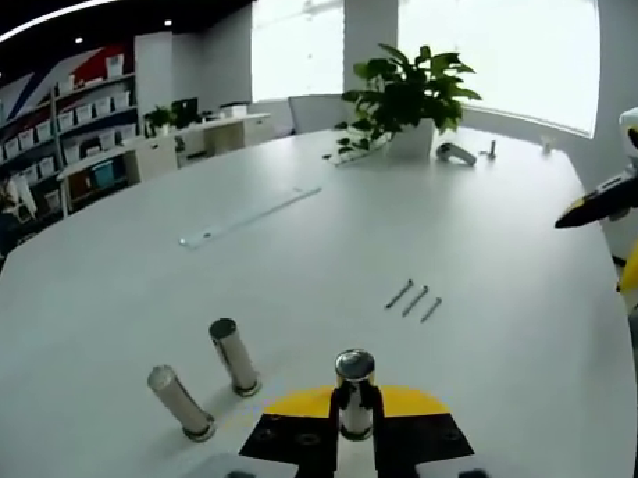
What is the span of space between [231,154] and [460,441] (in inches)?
42.71

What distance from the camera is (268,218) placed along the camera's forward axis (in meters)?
0.485

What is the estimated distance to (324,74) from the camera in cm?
299.5

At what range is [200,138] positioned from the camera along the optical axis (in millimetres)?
4145

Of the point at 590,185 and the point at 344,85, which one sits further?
the point at 344,85

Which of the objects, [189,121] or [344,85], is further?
[189,121]

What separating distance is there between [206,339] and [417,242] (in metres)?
0.292

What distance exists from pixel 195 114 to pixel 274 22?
5.311 ft

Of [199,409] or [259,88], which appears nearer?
[199,409]

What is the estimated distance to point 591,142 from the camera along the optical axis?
1390 millimetres

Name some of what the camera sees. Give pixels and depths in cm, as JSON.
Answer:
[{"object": "potted plant", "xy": [412, 93], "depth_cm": 74.3}]

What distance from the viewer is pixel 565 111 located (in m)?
1.508

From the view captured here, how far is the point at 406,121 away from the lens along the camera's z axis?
0.727 metres

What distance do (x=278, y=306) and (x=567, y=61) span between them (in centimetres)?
257.0

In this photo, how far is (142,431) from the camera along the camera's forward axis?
163mm

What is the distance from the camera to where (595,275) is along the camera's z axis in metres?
0.279

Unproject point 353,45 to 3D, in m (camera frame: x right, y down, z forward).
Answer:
(0.291, -1.952, 2.480)

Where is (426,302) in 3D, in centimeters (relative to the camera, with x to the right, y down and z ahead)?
(10.8, 6.4, 28.0)
